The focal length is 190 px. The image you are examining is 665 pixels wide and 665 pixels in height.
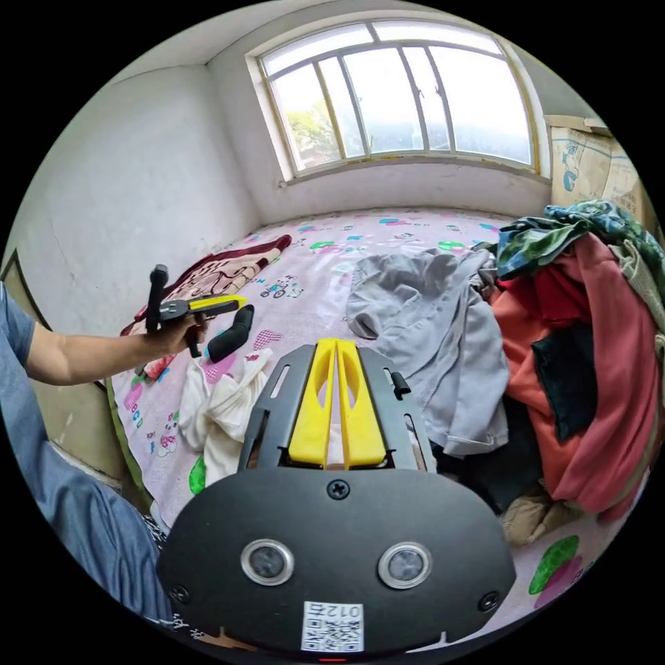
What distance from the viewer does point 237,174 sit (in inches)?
78.14

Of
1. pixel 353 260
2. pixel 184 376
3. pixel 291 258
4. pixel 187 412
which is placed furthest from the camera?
pixel 291 258

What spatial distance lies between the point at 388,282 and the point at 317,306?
30.5 centimetres

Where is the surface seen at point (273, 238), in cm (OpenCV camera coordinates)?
(-62.7, -103.4, 182.3)

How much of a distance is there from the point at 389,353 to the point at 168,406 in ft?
2.690

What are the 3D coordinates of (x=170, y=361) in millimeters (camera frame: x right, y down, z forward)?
(-792, 114, 742)

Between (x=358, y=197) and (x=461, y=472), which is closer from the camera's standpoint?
(x=461, y=472)

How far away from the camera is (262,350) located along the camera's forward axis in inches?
22.30

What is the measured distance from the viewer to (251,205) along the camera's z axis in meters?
2.379

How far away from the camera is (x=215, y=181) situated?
1771 mm

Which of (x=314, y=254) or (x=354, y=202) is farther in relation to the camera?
(x=354, y=202)

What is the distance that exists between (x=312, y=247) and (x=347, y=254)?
35.5 centimetres

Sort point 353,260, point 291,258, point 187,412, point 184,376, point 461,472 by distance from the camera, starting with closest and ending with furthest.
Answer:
point 461,472 → point 187,412 → point 184,376 → point 353,260 → point 291,258

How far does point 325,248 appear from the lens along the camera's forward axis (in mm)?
1238

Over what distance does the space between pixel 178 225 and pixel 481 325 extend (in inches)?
108.48

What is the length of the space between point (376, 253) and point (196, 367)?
1048 mm

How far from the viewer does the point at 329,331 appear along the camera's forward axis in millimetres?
649

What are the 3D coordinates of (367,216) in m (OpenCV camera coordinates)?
(0.336, -1.209, 1.706)

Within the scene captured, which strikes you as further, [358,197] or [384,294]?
[358,197]

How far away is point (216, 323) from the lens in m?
0.861

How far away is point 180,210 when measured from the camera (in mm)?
1531

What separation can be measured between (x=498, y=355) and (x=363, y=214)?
6.574 feet

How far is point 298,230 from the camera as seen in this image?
181.9cm
